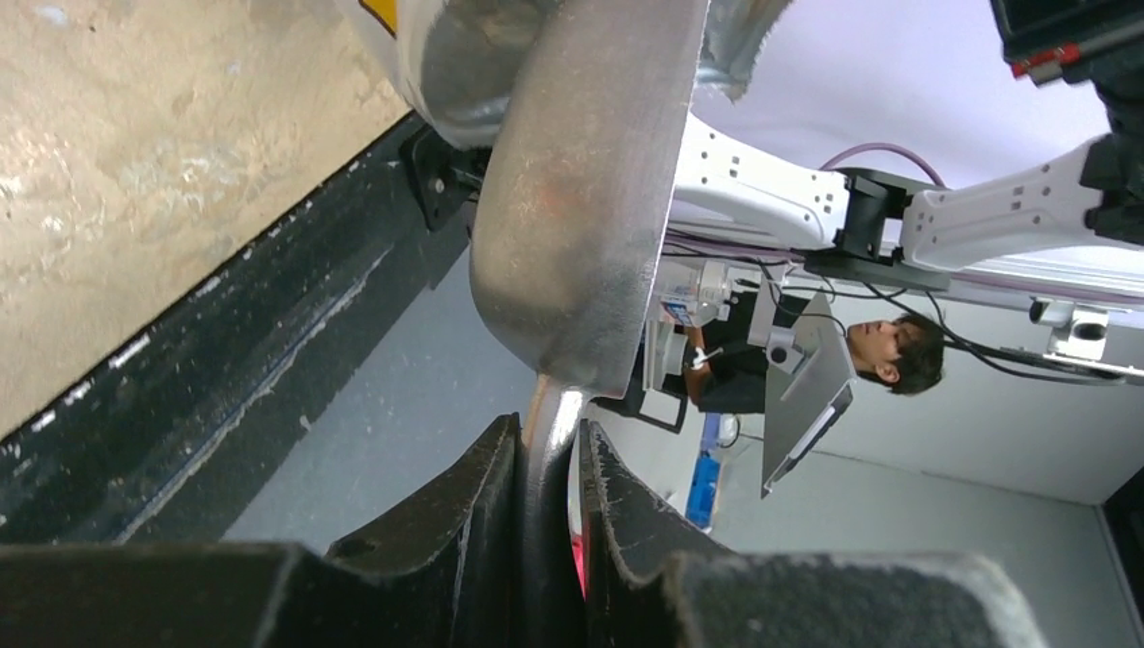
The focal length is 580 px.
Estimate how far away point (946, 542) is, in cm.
282.8
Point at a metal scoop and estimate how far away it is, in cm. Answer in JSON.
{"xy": [574, 205], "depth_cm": 10.4}
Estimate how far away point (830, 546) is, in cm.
284.1
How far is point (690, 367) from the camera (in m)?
1.579
